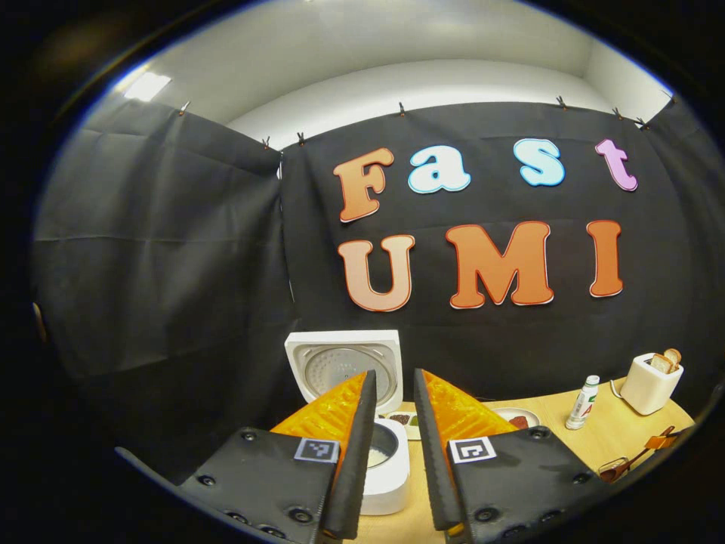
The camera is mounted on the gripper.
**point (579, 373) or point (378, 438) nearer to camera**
Point (378, 438)

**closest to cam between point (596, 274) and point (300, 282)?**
Point (596, 274)

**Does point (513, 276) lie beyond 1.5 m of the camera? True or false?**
False

